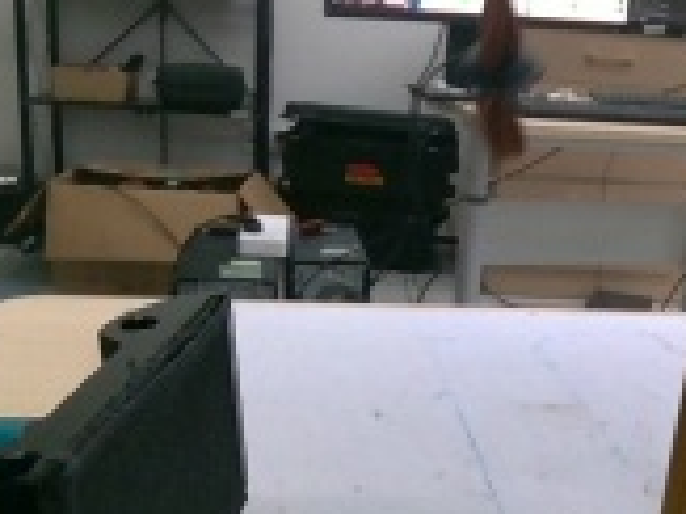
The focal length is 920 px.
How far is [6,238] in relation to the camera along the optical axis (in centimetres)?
310.4

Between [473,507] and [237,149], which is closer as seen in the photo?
[473,507]

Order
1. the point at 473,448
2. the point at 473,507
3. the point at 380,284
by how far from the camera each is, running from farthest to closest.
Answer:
the point at 380,284 > the point at 473,448 > the point at 473,507

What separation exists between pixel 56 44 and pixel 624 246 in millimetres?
2208

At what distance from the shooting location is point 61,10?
3.368 m

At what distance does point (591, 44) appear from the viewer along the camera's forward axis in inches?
104.56

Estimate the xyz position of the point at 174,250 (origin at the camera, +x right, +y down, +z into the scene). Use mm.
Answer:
(-450, -14, 2637)

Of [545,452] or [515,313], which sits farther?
[515,313]

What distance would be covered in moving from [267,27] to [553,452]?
9.986 ft

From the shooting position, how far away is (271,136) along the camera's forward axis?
332.7 centimetres

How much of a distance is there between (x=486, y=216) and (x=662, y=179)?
87.1cm

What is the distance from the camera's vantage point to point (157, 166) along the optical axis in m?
3.046

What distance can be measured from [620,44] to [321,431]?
8.384 ft

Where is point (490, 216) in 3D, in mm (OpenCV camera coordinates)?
(320, -86, 1948)

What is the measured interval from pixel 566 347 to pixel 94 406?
0.382 metres

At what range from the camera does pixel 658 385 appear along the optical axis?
15.36 inches

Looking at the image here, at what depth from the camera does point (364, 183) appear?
2.965 metres

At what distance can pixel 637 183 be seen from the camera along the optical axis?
255.5 centimetres

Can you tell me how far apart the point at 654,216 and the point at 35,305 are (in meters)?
1.821

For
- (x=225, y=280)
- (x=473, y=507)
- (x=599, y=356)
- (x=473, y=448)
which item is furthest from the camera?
(x=225, y=280)

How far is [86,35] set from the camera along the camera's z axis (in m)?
3.385

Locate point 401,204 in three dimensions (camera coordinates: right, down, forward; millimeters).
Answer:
(198, -167, 2962)
